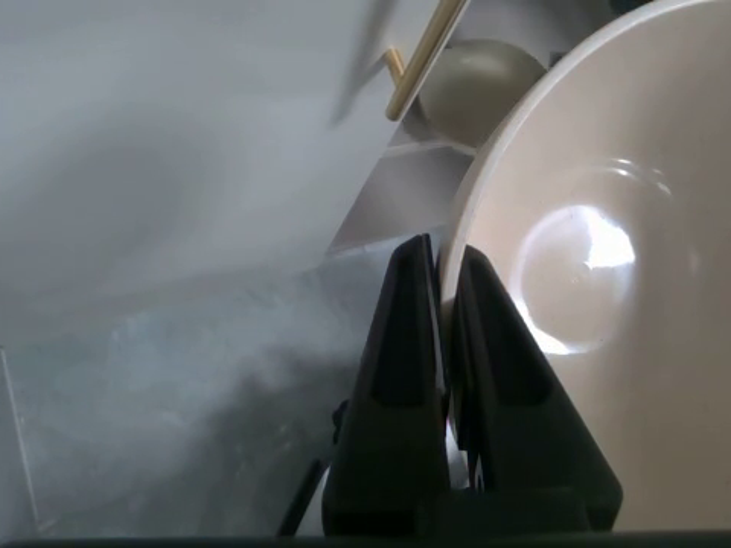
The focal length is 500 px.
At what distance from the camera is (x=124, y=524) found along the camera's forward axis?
704mm

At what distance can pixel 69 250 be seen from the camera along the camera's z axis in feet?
1.40

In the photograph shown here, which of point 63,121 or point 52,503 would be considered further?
point 52,503

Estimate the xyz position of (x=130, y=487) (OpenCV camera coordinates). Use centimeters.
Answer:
(-32.8, 30.0, 71.4)

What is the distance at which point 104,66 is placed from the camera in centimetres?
23.9

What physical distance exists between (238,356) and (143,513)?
249 millimetres

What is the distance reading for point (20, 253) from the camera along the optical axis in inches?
15.74

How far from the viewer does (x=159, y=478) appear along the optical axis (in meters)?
0.73

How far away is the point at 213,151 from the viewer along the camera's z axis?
346 millimetres

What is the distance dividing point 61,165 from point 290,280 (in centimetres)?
53.5

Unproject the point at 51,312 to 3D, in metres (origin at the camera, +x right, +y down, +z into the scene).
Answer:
(-0.347, 0.043, 0.574)

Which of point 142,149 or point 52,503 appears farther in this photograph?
point 52,503

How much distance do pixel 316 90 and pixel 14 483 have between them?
643mm

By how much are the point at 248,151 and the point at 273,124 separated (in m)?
0.03

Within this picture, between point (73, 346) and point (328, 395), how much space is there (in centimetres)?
37.2

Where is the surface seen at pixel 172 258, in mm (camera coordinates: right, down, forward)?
(-196, -16, 525)

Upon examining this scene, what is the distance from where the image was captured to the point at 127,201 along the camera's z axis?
0.38 meters

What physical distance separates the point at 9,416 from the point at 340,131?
2.039 ft

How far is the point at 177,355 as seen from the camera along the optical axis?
759 millimetres

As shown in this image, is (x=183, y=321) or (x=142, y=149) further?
(x=183, y=321)

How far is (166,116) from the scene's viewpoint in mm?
291
